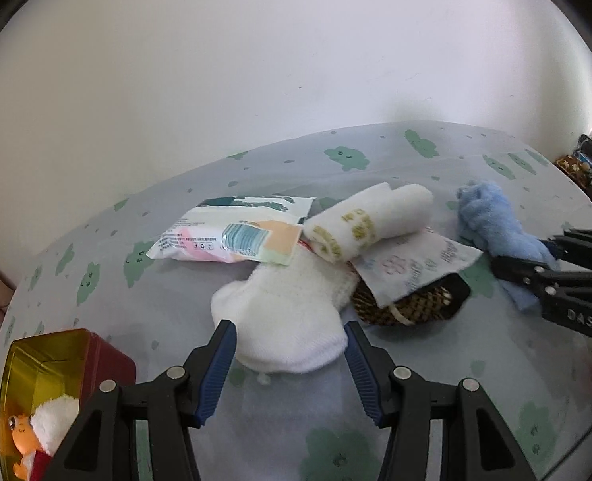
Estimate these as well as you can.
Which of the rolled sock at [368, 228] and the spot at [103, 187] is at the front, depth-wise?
The rolled sock at [368, 228]
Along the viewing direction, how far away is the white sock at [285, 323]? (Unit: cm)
12.0 cm
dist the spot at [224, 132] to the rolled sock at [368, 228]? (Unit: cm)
27.8 cm
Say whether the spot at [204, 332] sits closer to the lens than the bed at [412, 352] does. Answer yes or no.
No
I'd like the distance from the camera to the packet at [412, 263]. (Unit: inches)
5.1 in
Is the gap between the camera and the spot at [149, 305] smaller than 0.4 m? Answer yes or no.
Yes
